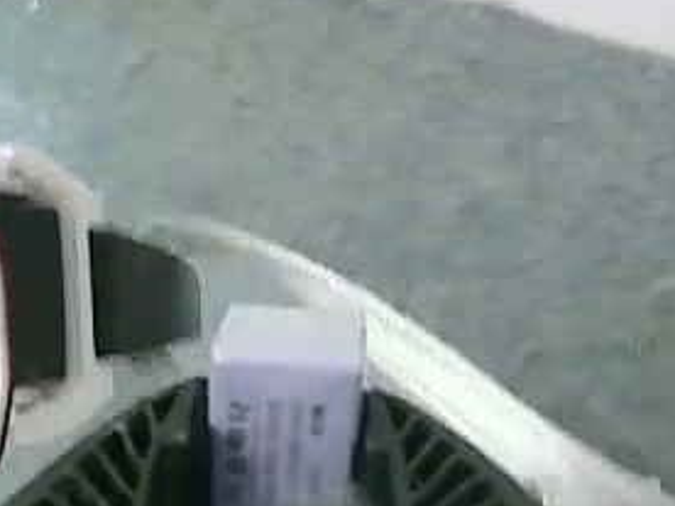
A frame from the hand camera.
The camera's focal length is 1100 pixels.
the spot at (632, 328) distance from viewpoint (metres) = 0.465
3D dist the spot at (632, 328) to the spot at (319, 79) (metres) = 0.241
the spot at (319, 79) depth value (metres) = 0.616
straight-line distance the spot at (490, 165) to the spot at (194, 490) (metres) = 0.438
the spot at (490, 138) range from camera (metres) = 0.561
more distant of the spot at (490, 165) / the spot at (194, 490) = spot at (490, 165)
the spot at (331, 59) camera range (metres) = 0.627
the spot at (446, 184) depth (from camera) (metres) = 0.542
